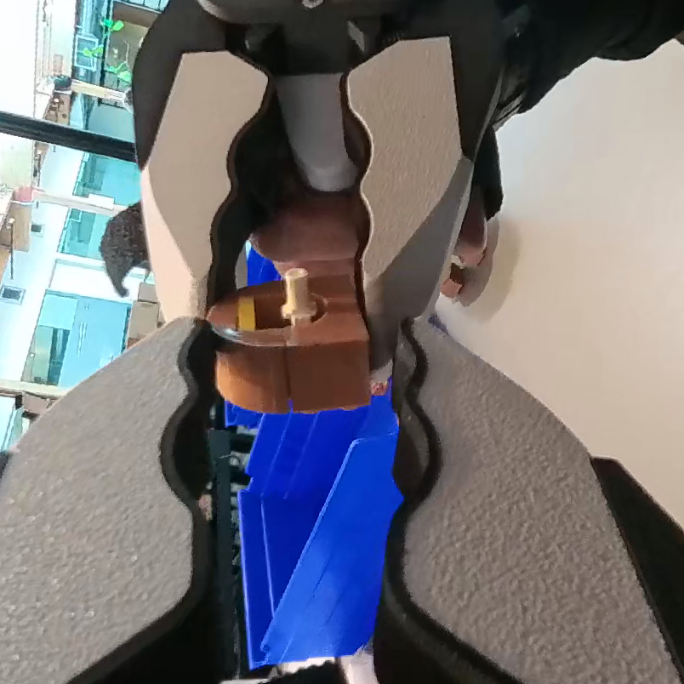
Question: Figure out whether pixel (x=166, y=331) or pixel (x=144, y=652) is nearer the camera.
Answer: pixel (x=144, y=652)

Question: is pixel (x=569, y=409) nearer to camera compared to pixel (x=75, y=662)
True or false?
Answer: false

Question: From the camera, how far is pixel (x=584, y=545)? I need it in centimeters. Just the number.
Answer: 7.9

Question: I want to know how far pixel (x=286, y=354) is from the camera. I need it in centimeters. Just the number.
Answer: 12.9

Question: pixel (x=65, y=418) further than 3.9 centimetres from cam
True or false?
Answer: true

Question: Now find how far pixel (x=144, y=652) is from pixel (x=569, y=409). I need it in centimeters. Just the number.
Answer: 37.2

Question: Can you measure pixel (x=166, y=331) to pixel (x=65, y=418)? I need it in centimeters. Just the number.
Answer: 2.8

